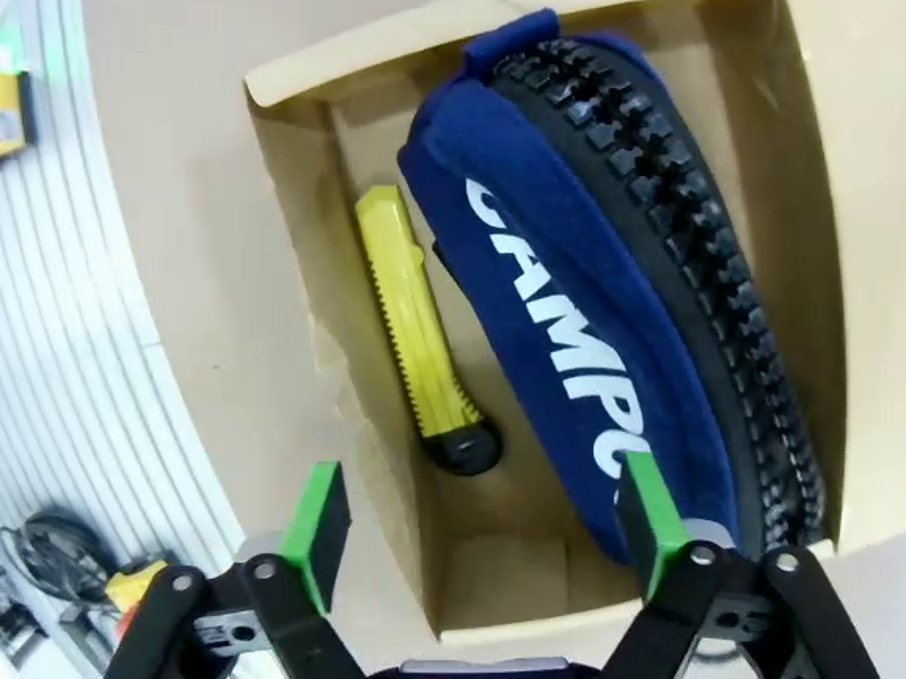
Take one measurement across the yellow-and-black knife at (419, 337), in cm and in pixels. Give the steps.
Physical span ≈ 14.6 cm
Edges: (361, 198), (476, 473)
Span in pixels = √((476 - 361)² + (473 - 198)²) = 298 px
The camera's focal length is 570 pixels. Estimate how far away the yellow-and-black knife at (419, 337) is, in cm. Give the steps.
Distance from the camera = focal length · physical span / span in pixels = 570 · 14.6 / 298 = 27.9 cm
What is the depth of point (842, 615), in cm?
8.0
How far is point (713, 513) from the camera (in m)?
0.149
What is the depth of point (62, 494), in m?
0.501
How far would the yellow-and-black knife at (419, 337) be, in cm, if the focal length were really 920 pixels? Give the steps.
Distance from the camera = focal length · physical span / span in pixels = 920 · 14.6 / 298 = 45.1 cm
